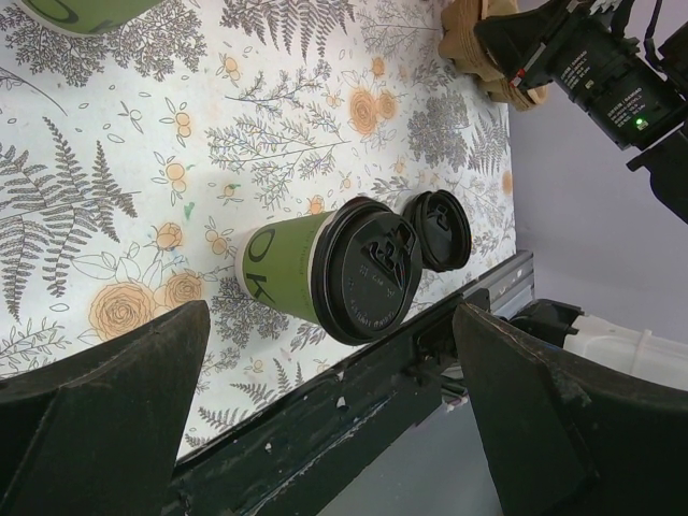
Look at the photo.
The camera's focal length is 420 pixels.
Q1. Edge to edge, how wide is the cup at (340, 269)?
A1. roughly 11 cm

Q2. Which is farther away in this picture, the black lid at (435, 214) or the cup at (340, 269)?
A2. The black lid is further away.

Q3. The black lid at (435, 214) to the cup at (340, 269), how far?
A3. The distance is about 28 cm.

